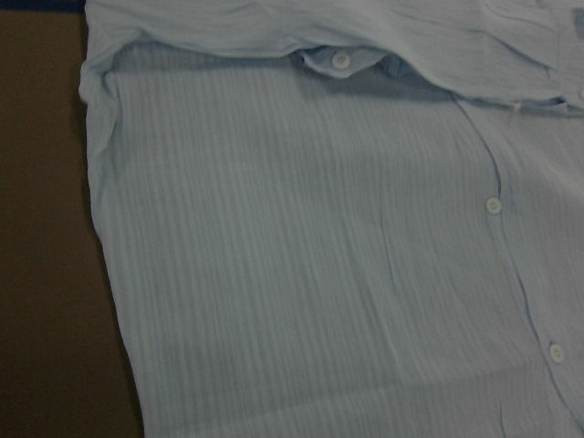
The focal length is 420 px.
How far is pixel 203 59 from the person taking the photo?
0.288 metres

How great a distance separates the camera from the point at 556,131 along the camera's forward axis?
1.249 ft

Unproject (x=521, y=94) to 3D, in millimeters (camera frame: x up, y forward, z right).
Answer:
(113, 378, 204)

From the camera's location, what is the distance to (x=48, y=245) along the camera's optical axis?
8.95 inches

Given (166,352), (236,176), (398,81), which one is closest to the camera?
(166,352)

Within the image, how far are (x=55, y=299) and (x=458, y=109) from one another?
1.046ft

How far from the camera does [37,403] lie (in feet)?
0.674

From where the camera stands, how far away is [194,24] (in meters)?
0.288

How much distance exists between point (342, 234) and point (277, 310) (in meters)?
0.067

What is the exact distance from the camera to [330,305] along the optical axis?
0.868ft

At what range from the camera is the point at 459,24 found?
0.383 meters

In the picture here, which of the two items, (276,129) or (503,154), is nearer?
(276,129)

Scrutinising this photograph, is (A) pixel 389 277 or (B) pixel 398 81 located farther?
(B) pixel 398 81

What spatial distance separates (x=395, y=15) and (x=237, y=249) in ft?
0.815

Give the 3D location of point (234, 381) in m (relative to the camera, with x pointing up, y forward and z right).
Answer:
(-0.089, 0.235, -0.032)

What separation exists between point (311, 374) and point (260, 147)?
14.6cm

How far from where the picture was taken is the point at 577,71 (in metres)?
0.412

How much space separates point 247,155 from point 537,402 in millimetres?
261

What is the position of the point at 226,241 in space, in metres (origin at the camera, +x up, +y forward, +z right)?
(-0.012, 0.256, -0.040)

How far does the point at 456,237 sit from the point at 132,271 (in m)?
0.223

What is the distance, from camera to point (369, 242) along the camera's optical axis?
0.941 ft

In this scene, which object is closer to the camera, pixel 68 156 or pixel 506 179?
pixel 68 156

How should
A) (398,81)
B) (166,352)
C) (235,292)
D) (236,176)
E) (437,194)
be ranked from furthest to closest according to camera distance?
(398,81) > (437,194) > (236,176) > (235,292) > (166,352)
